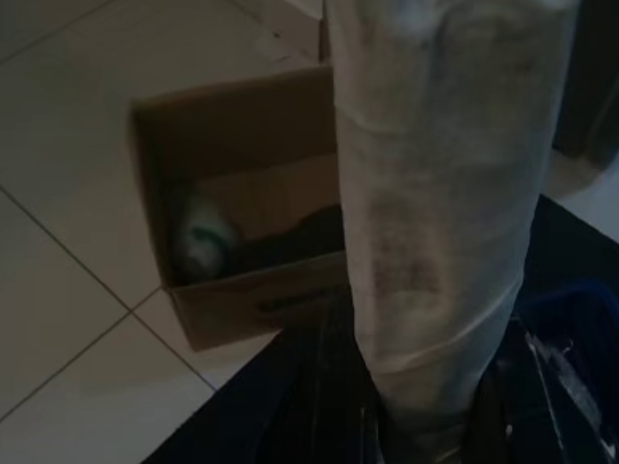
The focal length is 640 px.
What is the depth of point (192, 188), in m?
0.889
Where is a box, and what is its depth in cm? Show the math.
Pixel: (256, 141)
Edges: (227, 84), (268, 331)
Size in the image = √((268 - 227)² + (331 - 84)²) = 250 px
Real size ≈ 31.5 cm
Distance = focal length × real size / size in the image = 640 × 31.5 / 250 = 80.6 cm
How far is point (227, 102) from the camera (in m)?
0.808
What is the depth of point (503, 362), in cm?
7.5
